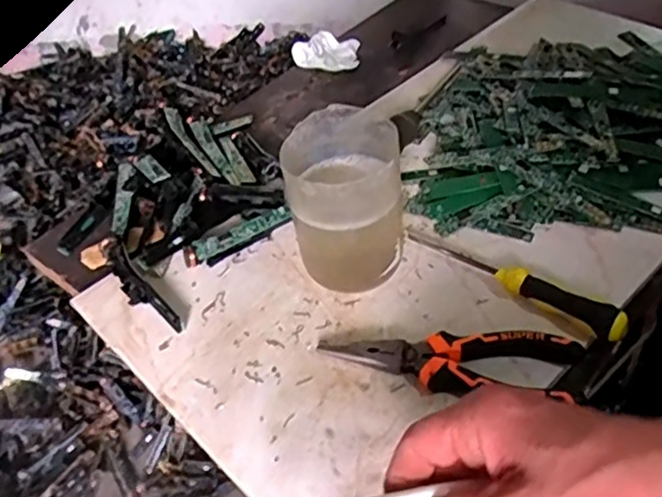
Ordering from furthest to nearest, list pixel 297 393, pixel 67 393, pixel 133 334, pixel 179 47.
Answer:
1. pixel 179 47
2. pixel 67 393
3. pixel 133 334
4. pixel 297 393

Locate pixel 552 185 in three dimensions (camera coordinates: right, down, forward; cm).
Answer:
(16.5, -4.6, 49.4)

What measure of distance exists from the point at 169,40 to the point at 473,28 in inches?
32.93

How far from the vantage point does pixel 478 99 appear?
0.582 m

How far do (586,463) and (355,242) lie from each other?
228 millimetres

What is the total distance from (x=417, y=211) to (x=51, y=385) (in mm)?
605

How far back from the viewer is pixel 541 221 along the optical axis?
0.493 meters

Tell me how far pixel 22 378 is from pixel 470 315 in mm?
709

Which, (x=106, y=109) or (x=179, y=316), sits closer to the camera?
(x=179, y=316)

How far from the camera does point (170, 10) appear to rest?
136.3cm

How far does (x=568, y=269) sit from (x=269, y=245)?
21.8 centimetres

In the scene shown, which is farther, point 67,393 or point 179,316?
point 67,393

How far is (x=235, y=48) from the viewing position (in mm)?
1372

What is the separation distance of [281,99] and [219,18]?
2.618ft

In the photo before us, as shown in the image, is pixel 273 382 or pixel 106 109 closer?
pixel 273 382

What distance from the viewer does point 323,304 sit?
463 mm

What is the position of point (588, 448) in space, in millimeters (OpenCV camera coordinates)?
(99, 77, 256)

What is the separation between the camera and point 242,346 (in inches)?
17.51

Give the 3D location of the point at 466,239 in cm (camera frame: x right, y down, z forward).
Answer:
(10.0, -0.6, 49.3)

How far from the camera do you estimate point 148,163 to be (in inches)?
21.02

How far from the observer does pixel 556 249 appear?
1.580 feet

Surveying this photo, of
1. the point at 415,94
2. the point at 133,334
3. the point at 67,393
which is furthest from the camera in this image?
the point at 67,393

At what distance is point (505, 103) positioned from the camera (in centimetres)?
56.1
